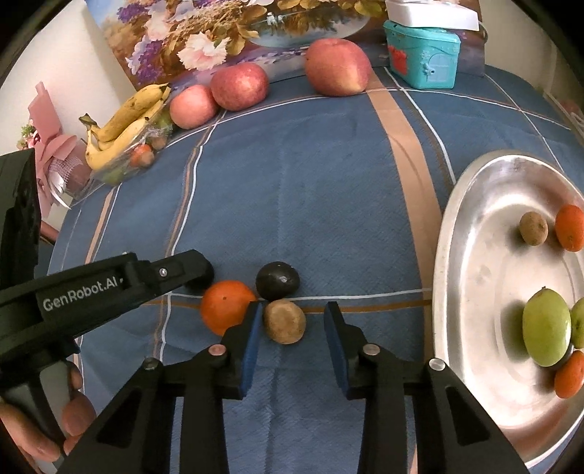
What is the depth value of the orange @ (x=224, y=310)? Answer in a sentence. I'd say 12.0 centimetres.
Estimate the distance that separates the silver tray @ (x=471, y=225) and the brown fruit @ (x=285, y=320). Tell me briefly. Looks like 13.0 centimetres.
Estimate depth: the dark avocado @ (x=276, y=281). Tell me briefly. 12.5 centimetres, roughly.
